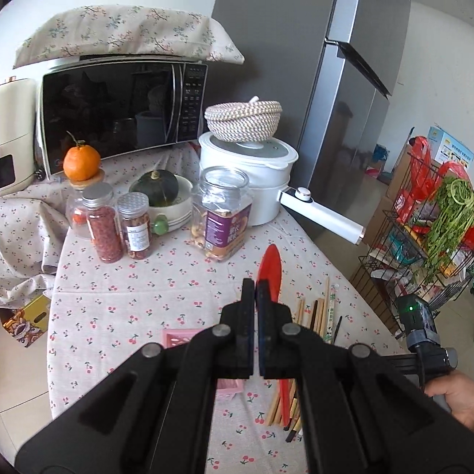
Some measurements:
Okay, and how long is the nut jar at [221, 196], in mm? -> 177 mm
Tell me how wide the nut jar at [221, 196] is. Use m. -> 0.106 m
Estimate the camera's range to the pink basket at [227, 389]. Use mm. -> 172 mm
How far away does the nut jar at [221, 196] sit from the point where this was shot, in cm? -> 36.5 cm
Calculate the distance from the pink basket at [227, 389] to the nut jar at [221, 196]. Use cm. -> 28.3 cm
